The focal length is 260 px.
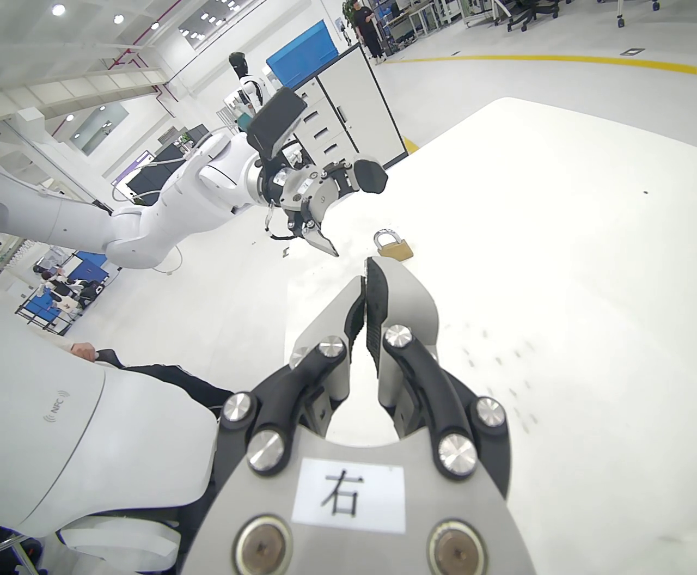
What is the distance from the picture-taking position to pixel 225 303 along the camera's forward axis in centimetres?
208.8

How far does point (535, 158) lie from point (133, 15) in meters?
6.517

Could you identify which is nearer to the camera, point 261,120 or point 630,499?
point 630,499

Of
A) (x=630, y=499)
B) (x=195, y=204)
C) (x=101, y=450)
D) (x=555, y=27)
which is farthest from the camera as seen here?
(x=555, y=27)

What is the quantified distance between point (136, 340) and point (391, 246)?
3166 millimetres

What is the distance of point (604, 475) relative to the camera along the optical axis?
0.161 meters

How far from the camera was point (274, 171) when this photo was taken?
1.164 ft

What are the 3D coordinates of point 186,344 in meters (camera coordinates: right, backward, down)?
(-1.349, -1.984, 0.571)

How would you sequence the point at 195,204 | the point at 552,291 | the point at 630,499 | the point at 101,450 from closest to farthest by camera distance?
the point at 630,499 → the point at 552,291 → the point at 101,450 → the point at 195,204

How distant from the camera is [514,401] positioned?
21.6 centimetres

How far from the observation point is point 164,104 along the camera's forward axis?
477.2cm

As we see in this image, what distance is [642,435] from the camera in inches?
6.38

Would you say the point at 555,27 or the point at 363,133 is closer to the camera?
the point at 363,133

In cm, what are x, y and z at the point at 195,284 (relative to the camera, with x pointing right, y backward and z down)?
(-169.5, -266.5, 12.7)

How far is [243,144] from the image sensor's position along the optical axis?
1.249 feet

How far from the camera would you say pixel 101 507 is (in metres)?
0.271

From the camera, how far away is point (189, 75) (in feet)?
15.434

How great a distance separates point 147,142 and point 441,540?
6.817 metres

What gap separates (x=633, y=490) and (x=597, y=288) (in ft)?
0.520

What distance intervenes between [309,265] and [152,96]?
647.8cm

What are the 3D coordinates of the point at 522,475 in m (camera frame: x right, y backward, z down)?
(0.119, -0.184, 0.149)

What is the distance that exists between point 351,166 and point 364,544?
1.161ft
